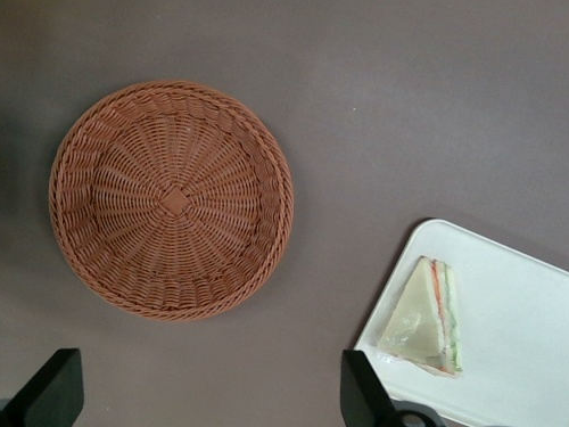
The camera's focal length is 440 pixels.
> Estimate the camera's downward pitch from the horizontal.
77°.
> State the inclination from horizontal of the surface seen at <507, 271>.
0°.
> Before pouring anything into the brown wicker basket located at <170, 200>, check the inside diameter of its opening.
27.5cm.
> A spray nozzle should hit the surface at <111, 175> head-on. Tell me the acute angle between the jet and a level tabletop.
88°.
